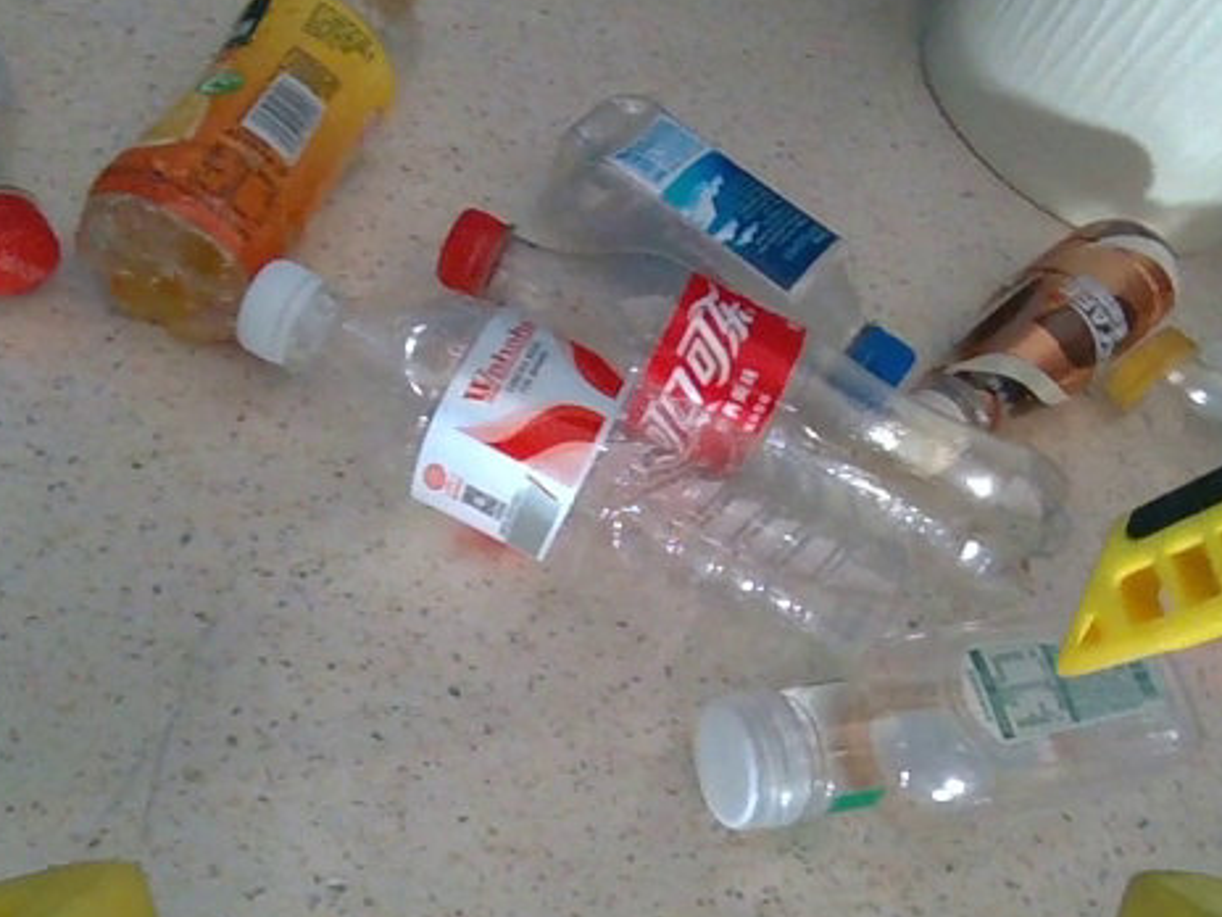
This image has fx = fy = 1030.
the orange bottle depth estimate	33.3 centimetres
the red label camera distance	35.3 centimetres
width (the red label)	4.5 centimetres
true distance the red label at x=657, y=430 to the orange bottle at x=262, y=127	16.3 centimetres
